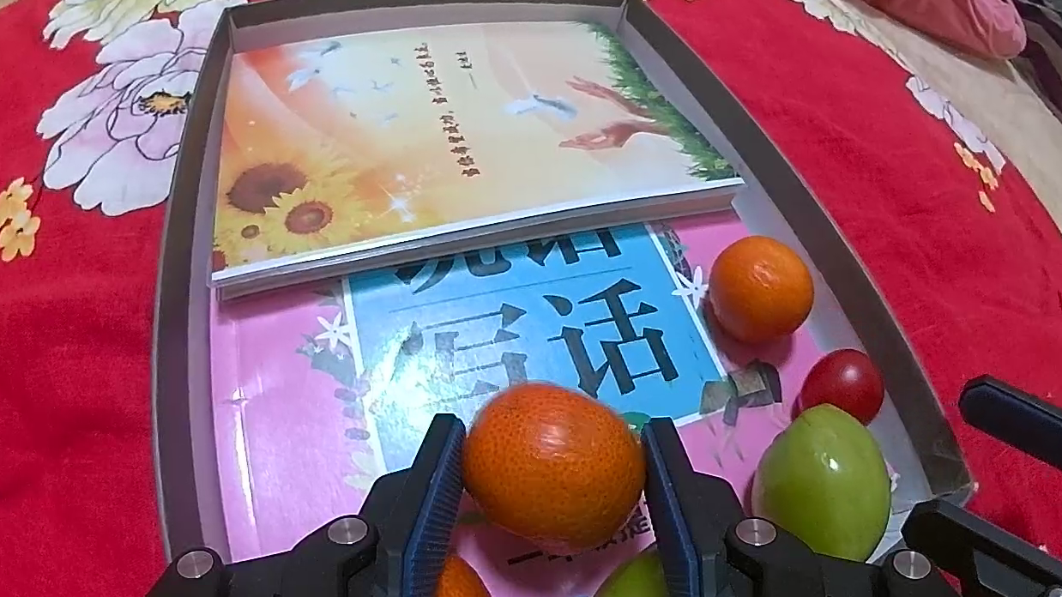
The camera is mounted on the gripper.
depth of the sunflower book at (365, 149)
In cm, please. Return JSON. -> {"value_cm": 18.4}
With the gripper opened to 2.1cm, will the orange at (552, 463) fit between the fingers? Return JSON. -> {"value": false}
Need depth of the orange at (552, 463) from the camera. In cm, please. Return JSON. -> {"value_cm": 10.0}
